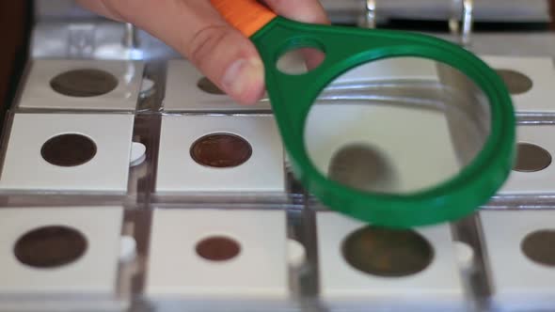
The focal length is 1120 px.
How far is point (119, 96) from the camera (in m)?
0.465
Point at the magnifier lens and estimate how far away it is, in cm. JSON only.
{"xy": [397, 125], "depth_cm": 41.3}
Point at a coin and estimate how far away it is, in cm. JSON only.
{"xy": [387, 252], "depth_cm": 40.2}
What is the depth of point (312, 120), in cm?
40.6
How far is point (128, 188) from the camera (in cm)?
42.6
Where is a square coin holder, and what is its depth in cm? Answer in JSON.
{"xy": [218, 257], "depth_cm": 40.1}
